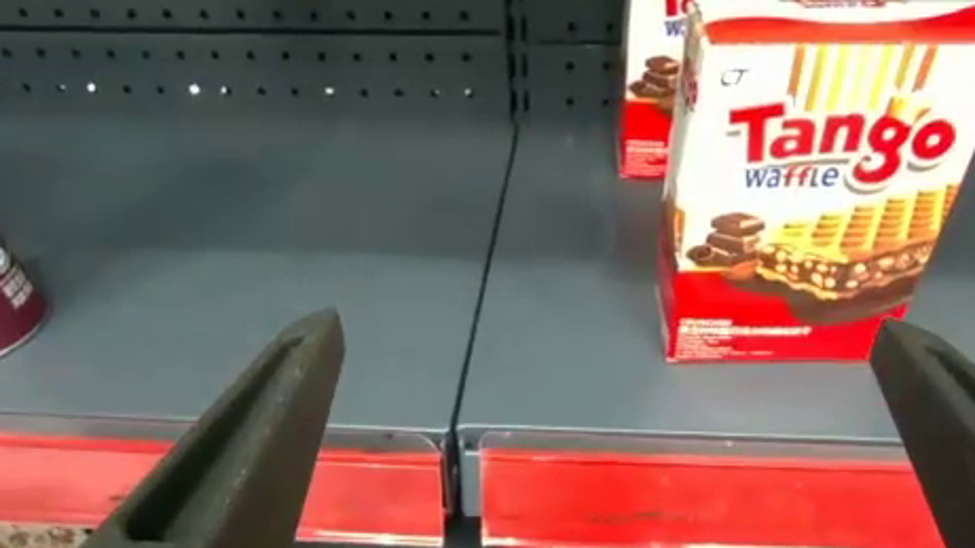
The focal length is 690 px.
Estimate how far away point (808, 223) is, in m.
0.251
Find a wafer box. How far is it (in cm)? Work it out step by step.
Location: (834, 176)
Edges: (667, 177), (964, 180)
Apparent size = sqrt((964 - 667)^2 + (180 - 177)^2) = 297 px
True size: about 10.3 cm
Distance from the camera = focal length * true size / apparent size = 690 * 10.3 / 297 = 23.9 cm
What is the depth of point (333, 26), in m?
0.433
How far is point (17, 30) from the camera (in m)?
0.446
